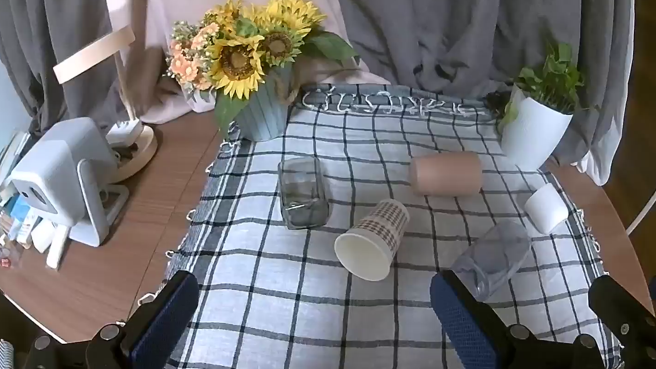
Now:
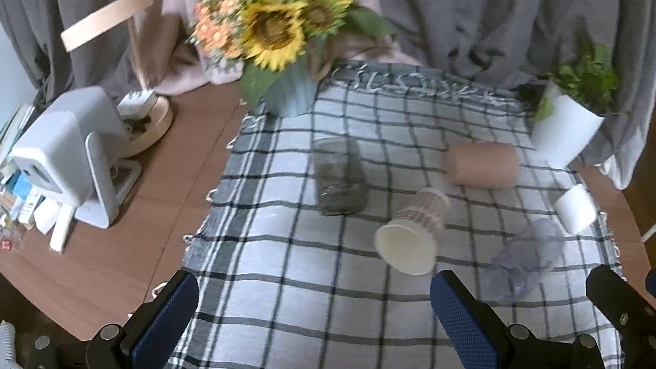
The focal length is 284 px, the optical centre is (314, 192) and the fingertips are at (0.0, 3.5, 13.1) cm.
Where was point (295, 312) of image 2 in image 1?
[264, 317]
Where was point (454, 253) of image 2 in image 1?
[417, 259]
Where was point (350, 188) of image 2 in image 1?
[313, 203]
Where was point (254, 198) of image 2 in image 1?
[228, 216]
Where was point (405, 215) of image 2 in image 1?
[361, 225]
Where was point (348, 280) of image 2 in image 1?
[312, 288]
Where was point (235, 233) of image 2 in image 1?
[211, 248]
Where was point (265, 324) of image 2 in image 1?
[236, 328]
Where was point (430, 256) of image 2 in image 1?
[386, 263]
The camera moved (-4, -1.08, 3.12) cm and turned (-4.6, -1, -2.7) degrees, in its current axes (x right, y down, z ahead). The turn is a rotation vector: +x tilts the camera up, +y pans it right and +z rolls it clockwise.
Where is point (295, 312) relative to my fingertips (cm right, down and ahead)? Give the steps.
Match in image 1: (264, 317)
Lens distortion: too large to triangulate
Estimated depth ≈ 28.8 cm
Right of the camera ≈ -2.0 cm
Down from the camera ≈ 13.0 cm
Offset = (right, down, depth) − fingertips = (-2.0, 13.0, 28.8) − (0.0, 3.5, 13.1) = (-2.0, 9.5, 15.7) cm
Between the fingers? no
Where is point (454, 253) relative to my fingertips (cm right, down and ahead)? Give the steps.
Match in image 1: (417, 259)
Lens distortion: too large to triangulate
Estimated depth ≈ 32.3 cm
Right of the camera ≈ 17.9 cm
Down from the camera ≈ 7.8 cm
Offset = (right, down, depth) − fingertips = (17.9, 7.8, 32.3) − (0.0, 3.5, 13.1) = (17.9, 4.3, 19.2) cm
Between the fingers? no
